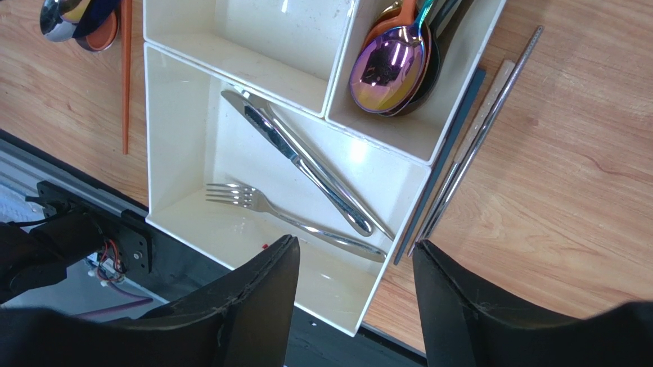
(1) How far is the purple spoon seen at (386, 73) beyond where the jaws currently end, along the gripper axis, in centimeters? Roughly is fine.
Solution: 12 cm
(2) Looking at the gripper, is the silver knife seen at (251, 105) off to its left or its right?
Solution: left
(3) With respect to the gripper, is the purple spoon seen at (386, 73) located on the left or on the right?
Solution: right
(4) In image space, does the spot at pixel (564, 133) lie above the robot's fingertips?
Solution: yes
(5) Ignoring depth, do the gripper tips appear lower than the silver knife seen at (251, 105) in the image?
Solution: yes
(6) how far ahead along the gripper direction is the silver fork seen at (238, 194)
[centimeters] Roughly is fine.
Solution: 17 cm
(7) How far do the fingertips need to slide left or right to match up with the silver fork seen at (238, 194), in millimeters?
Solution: left by 122 mm
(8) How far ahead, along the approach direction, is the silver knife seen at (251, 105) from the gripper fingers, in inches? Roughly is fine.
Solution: 8 in
